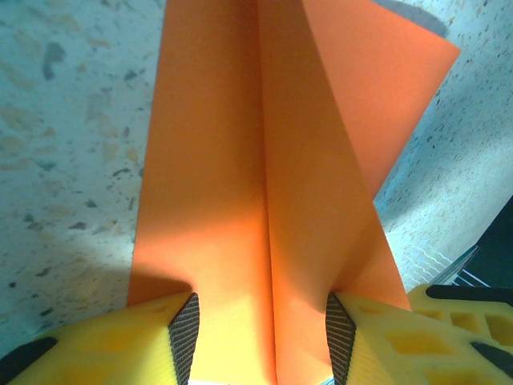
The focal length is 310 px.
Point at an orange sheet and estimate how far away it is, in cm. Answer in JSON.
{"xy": [244, 79], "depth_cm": 6.2}
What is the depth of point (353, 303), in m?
0.08
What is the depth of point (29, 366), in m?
0.06
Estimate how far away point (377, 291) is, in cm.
9.4
